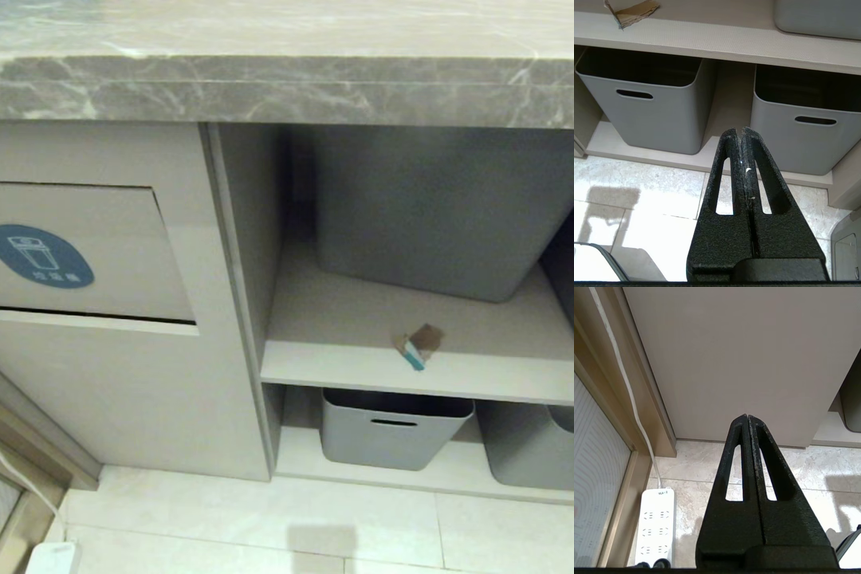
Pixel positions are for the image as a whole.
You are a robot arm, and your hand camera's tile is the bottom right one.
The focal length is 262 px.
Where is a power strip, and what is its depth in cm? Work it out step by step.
Location: (655, 525)
Endpoints: (638, 526), (675, 528)
Span in pixels = √((675 - 638)² + (528 - 526)²) = 37 px
Actual span ≈ 9.7 cm
Distance = focal length · actual span / span in pixels = 262 · 9.7 / 37 = 68.7 cm
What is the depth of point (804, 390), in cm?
57.7
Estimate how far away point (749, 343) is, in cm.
48.1
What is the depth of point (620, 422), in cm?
58.8
